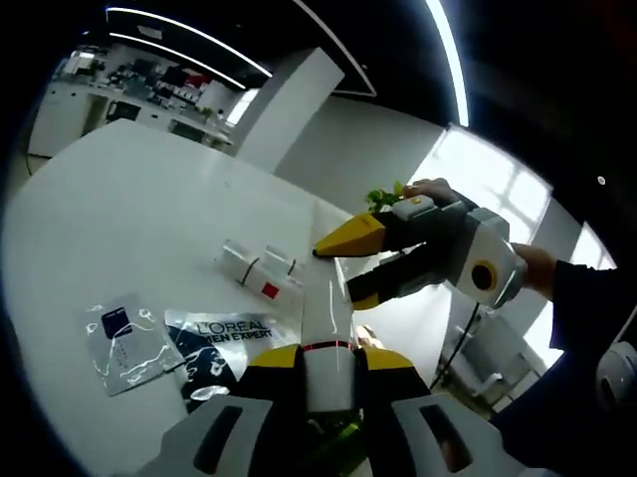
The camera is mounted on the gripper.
Please tell me the depth of the point at [296, 71] as seen from the camera. Use millimetres. I'd estimate 1983 mm.
If I'm looking through this camera, how far away is the point at [491, 293]? Use millimetres. Somewhere near 137 mm.
Tell me the distance from the camera to the point at [324, 121]. Use millimetres. It's about 3217 mm away.
I need to know which is nearer the camera, the point at [159, 315] or the point at [177, 128]. Should be the point at [159, 315].
which one is more distant the point at [359, 264] or the point at [421, 226] The point at [359, 264].
What's the length of the vector from the point at [324, 121] to the point at [491, 293]? Use millimetres. About 3850 mm.
